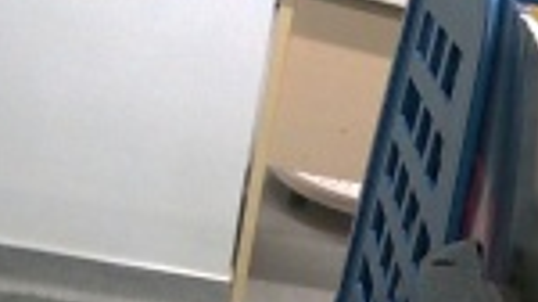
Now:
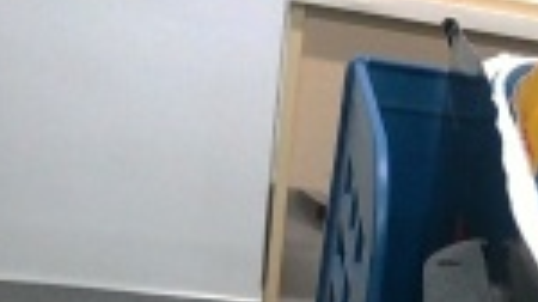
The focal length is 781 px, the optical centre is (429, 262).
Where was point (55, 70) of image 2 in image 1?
[38, 26]
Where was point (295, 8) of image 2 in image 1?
out of view
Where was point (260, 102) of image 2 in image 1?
[244, 76]
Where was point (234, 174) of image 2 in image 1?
[213, 147]
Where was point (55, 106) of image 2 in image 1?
[35, 63]
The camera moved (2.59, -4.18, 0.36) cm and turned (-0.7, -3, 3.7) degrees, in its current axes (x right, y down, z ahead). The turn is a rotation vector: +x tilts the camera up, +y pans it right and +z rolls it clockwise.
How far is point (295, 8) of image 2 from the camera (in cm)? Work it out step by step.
In image 1: out of view, so can't triangulate
Estimated depth ~ 134.8 cm
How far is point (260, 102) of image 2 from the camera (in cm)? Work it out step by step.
In image 1: (244, 76)
Lens distortion: small
Without the rotation = (244, 76) rotated by (0.7, 3, -3.7) degrees = (274, 79)
Parallax in y = 79 - 102 = -23 px
Pixels from centre = 79 - 262 = -183 px
Depth = (focal length * move down - pixels from centre * move ahead) / parallax = (781 * (-4.18) - (-183) * 0.36) / (-23) = (-3264.58 - (-65.88)) / (-23) = -3198.7 / (-23) = 139.1 cm
